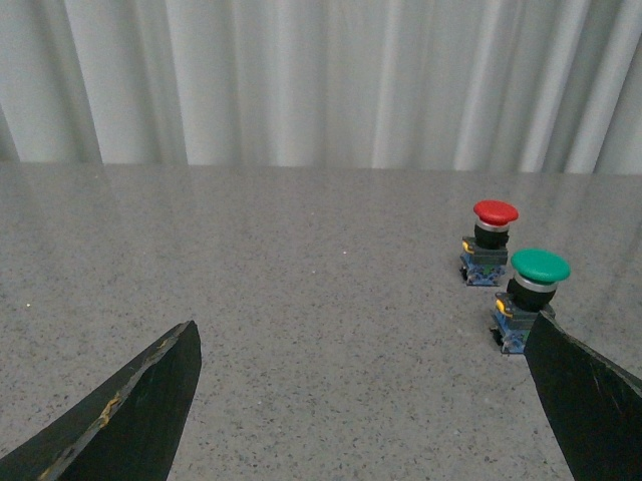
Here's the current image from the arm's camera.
Please tell me the depth of pixel column 317, row 445 as seen from the camera. Give it in cm. -> 23.7cm
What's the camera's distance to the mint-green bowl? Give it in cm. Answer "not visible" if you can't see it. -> not visible
camera to the green-capped button distance pls
Give it in cm. Answer "not visible" if you can't see it. -> 27.5cm
